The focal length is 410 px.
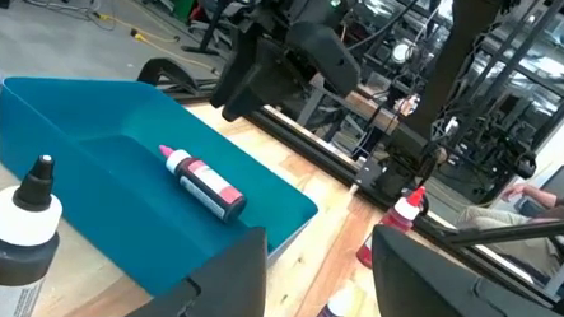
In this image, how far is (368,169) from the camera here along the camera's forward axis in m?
0.788

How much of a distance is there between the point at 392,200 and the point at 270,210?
364 millimetres

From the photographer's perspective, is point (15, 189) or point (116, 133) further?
point (116, 133)

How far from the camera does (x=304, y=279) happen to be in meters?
0.427

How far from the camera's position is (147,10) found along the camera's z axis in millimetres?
4380

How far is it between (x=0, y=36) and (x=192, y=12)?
7.217ft

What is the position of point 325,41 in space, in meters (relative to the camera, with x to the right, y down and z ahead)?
(0.031, -0.085, 0.303)

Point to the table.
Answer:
(302, 266)

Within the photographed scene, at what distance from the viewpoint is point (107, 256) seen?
0.311 m

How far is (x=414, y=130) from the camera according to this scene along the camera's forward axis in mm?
694

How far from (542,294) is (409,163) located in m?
0.336

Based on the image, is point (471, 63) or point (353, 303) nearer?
point (353, 303)

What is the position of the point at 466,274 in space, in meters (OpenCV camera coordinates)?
(0.034, 0.021, 0.074)

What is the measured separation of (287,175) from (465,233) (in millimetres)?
345

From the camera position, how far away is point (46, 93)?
0.374 m

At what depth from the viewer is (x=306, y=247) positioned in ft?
1.594

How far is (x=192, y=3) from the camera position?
4424mm

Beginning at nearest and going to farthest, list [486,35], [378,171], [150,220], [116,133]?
[150,220], [116,133], [486,35], [378,171]
